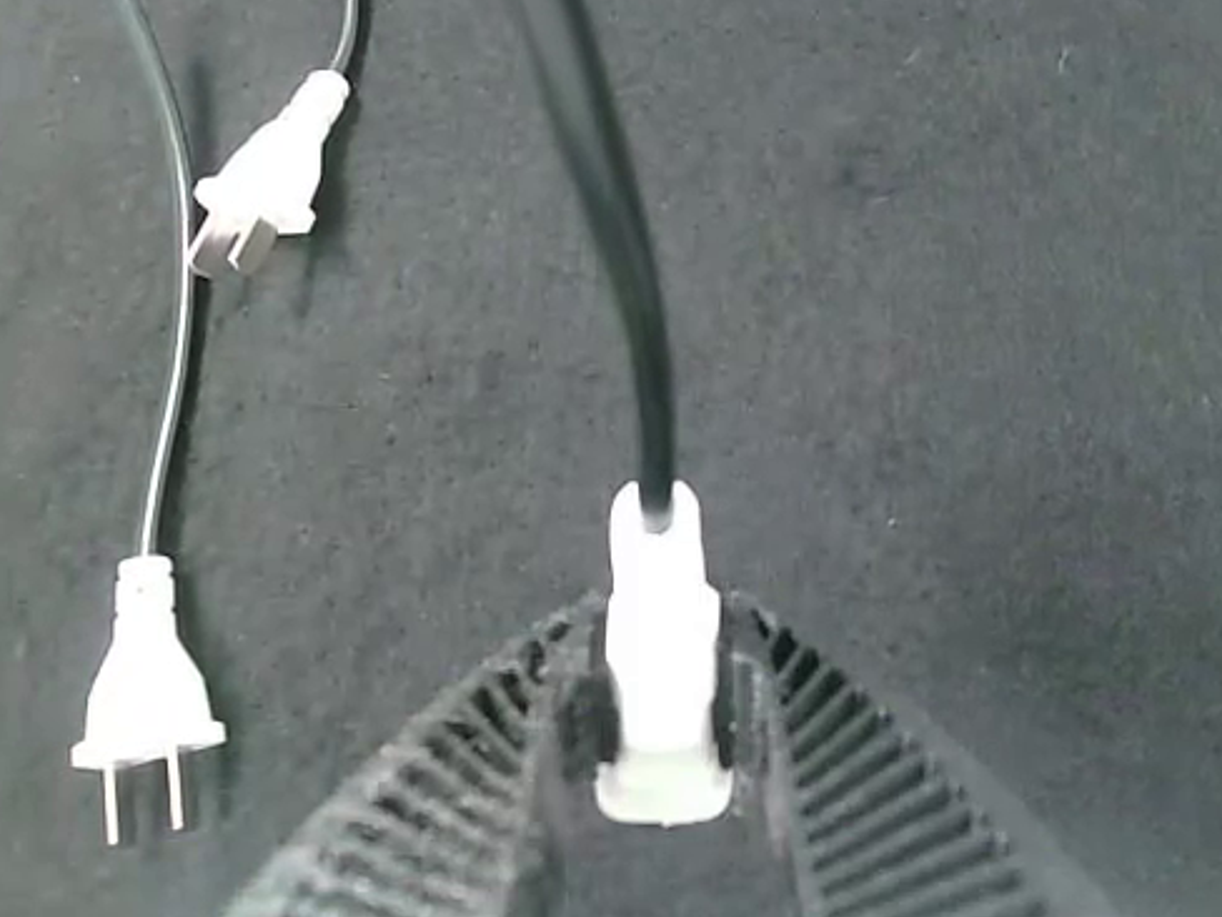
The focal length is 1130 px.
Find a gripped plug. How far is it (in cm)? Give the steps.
Location: (662, 680)
Edge pixels: (663, 529), (663, 825)
Apparent size = 825 − 529 = 296 px
Real size ≈ 3.5 cm
Depth = focal length × real size ÷ apparent size = 1130 × 3.5 ÷ 296 = 13.4 cm
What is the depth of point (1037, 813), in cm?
19.7
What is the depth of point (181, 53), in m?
0.258
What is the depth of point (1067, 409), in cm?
21.7
